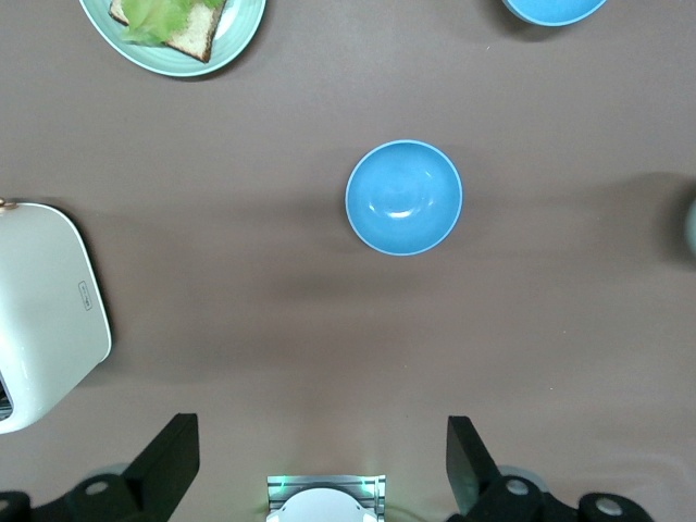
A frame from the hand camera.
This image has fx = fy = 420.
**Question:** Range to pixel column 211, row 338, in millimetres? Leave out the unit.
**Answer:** 605

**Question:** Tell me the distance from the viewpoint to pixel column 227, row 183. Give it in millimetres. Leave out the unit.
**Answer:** 527

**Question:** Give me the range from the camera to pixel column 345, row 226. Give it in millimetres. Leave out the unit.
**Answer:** 550

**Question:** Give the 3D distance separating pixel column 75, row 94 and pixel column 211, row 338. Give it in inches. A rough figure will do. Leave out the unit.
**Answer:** 14

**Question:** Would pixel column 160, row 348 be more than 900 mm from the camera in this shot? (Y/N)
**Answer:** N

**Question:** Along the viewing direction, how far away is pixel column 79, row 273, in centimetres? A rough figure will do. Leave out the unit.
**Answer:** 52

